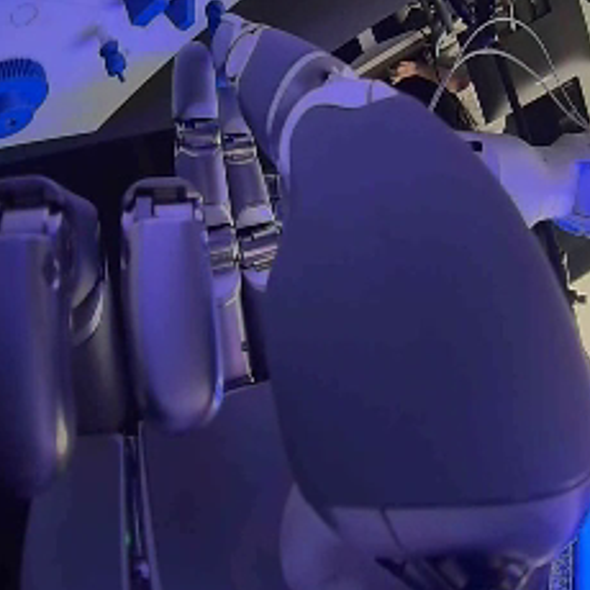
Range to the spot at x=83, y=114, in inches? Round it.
11 inches
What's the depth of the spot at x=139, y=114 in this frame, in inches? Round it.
14 inches
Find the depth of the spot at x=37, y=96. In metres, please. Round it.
0.17 metres
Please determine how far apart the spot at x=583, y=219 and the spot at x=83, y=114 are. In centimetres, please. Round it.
61 centimetres
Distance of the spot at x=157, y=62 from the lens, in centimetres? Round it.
26 centimetres
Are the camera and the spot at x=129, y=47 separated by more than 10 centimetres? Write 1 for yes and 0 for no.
1
